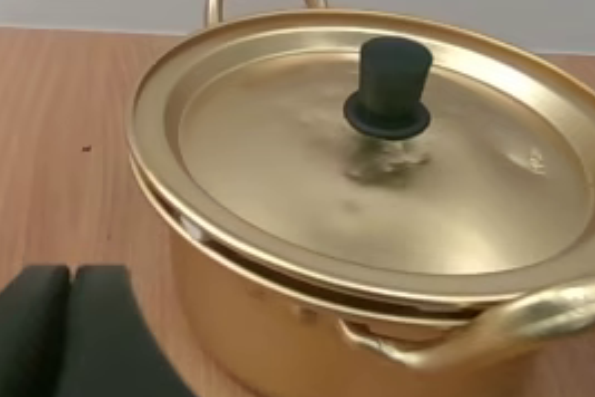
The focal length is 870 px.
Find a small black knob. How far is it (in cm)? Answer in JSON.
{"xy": [386, 110], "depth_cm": 27.4}
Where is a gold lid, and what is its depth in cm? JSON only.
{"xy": [524, 190], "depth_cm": 26.2}
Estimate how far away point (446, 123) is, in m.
0.28
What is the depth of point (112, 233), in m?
0.35
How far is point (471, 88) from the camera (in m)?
0.31
